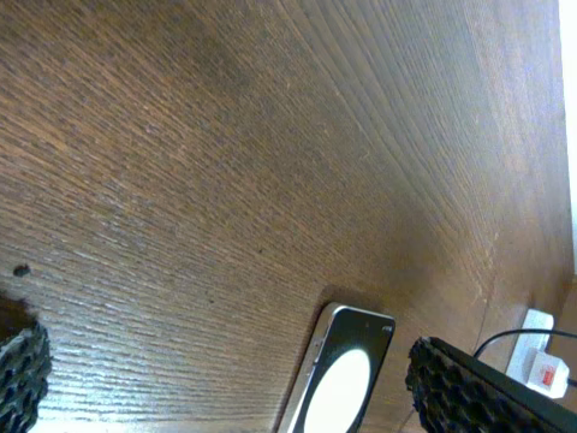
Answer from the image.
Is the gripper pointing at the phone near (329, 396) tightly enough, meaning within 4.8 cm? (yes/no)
No.

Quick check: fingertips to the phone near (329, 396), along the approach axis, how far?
Approximately 63 mm.

